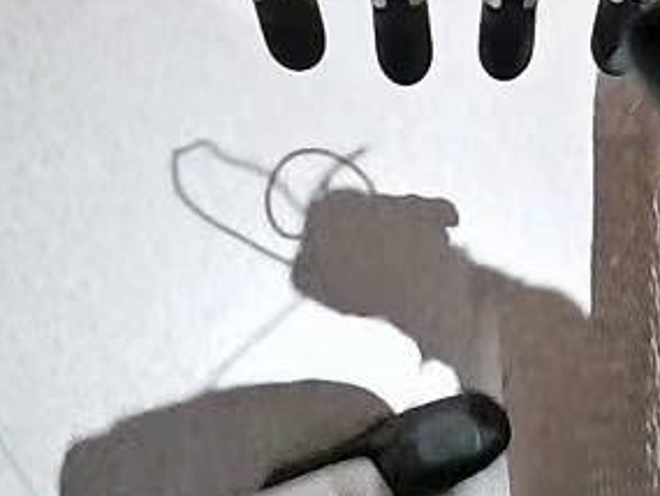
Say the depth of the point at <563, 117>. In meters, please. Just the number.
0.565
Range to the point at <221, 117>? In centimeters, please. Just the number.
58.4
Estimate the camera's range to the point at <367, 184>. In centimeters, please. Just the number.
57.1
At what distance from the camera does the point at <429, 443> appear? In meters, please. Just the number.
0.522
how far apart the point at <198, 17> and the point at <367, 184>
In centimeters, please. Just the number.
18.7
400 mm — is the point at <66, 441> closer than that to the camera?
nope
